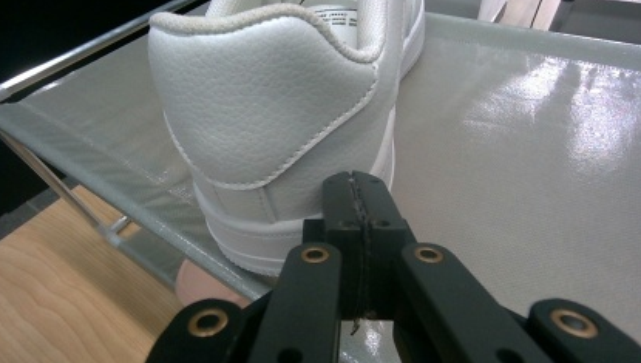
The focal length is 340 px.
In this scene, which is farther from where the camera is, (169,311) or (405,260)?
(169,311)

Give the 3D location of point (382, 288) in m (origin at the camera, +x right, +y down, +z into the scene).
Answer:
(0.015, 0.026, 0.081)

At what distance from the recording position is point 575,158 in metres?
0.180

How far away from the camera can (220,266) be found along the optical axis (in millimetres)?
129

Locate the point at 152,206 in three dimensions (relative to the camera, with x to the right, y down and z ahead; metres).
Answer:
(-0.083, 0.012, 0.164)

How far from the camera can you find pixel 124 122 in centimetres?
22.5

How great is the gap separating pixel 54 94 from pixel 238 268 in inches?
9.21

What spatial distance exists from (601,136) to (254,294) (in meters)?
0.205

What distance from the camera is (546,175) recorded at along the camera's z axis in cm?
17.7

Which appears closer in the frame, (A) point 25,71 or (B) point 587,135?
(B) point 587,135

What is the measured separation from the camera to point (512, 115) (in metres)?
0.206

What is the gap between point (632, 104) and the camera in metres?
0.197

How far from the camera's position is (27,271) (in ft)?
1.214

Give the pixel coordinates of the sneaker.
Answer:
(281, 127)

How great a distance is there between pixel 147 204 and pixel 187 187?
21mm

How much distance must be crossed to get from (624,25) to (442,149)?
1.536 meters

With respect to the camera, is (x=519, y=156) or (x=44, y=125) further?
(x=44, y=125)

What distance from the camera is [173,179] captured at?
0.599ft
